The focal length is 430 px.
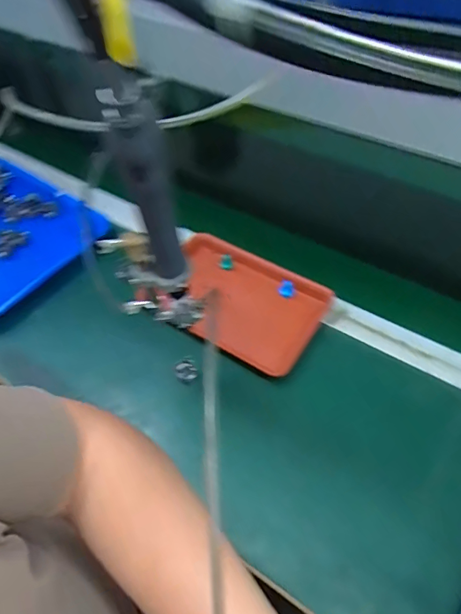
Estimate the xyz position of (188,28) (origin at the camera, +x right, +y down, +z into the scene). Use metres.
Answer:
(-0.026, -0.169, 0.260)

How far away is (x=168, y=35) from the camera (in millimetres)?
236

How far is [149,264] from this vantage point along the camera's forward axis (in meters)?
0.403

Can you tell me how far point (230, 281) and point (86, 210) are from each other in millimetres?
274

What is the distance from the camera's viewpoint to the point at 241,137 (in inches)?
49.73

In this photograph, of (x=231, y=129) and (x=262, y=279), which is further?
(x=231, y=129)

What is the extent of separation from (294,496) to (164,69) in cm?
43.4

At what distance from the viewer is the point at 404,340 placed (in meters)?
0.582

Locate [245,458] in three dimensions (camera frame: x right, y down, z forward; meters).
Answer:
(0.017, 0.174, 0.488)

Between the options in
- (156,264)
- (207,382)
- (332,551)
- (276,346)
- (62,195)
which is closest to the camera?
(207,382)

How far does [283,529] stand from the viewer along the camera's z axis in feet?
1.504

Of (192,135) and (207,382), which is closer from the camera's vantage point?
(207,382)

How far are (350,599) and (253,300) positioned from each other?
14.61 inches

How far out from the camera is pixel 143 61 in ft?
0.778

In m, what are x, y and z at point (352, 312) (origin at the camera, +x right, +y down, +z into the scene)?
(0.172, 0.008, 0.602)

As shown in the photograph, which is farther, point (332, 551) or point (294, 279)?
point (294, 279)

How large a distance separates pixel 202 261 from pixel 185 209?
37.7cm

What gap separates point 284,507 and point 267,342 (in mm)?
212

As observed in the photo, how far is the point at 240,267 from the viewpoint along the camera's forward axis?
2.143 feet

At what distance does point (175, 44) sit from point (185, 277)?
0.193 metres

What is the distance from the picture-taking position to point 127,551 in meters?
0.301

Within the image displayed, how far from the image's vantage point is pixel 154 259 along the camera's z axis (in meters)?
0.397

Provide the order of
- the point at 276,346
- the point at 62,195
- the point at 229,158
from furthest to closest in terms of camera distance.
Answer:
the point at 229,158
the point at 62,195
the point at 276,346
